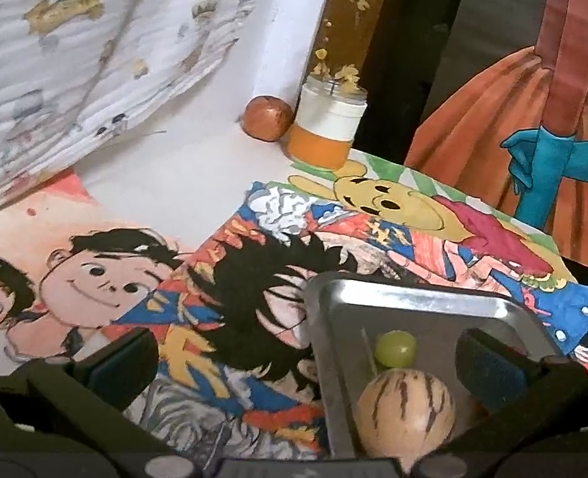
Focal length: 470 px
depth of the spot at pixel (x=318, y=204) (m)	0.441
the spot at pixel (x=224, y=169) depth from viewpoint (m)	0.504
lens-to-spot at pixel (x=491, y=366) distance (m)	0.113
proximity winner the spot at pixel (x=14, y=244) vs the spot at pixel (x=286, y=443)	spot at pixel (x=286, y=443)
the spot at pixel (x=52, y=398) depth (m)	0.075
